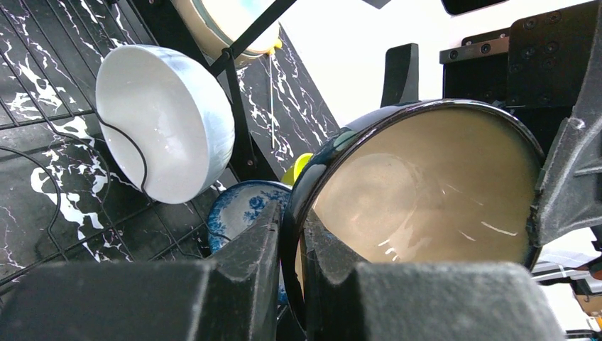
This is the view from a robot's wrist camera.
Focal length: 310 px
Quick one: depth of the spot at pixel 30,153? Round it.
Roughly 22 cm

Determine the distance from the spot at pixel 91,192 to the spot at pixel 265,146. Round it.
Roughly 24 cm

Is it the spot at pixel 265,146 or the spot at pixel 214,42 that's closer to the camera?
The spot at pixel 214,42

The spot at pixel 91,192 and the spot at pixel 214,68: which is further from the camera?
The spot at pixel 214,68

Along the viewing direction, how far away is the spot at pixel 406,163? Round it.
Roughly 15 cm

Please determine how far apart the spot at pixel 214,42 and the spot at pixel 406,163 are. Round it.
Roughly 25 cm

